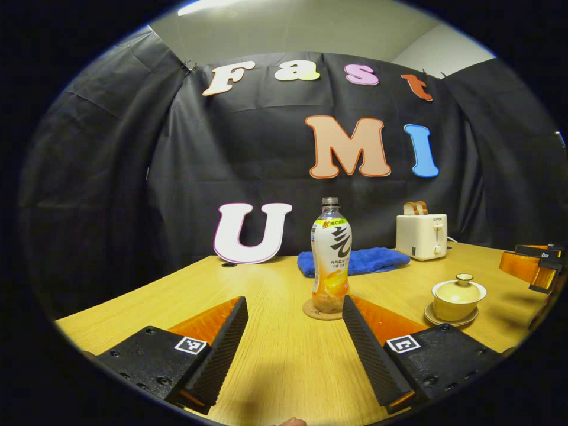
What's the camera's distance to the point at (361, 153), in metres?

Somewhere near 0.711 metres.

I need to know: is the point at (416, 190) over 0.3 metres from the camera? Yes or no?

Yes

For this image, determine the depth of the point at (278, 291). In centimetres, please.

I'd say 36.2 centimetres.

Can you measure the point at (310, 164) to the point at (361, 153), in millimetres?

It comes to 226 millimetres.

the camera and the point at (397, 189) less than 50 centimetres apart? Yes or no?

No

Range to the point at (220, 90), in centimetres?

74.0 centimetres, roughly.

